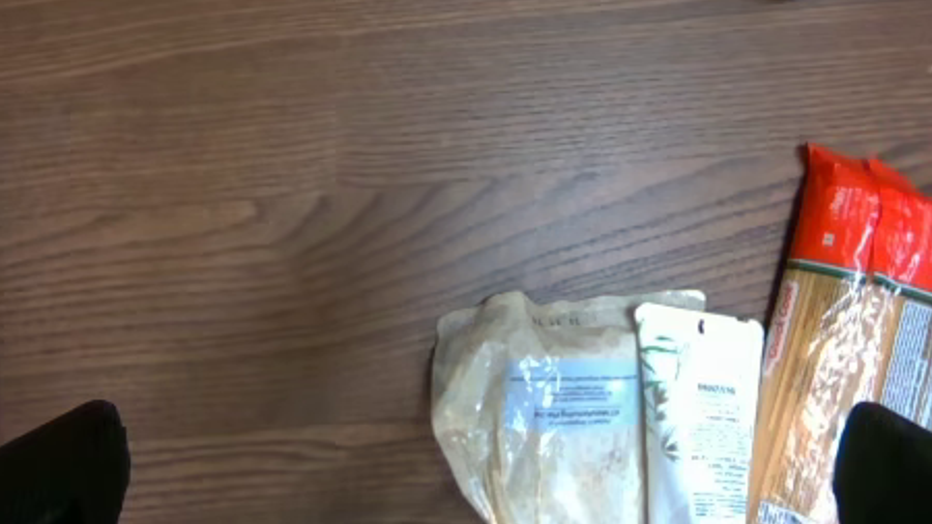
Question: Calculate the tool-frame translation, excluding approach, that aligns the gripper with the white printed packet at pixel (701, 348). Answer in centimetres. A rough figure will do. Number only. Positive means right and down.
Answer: [12, 14]

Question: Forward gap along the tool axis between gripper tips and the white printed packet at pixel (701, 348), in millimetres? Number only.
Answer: 200

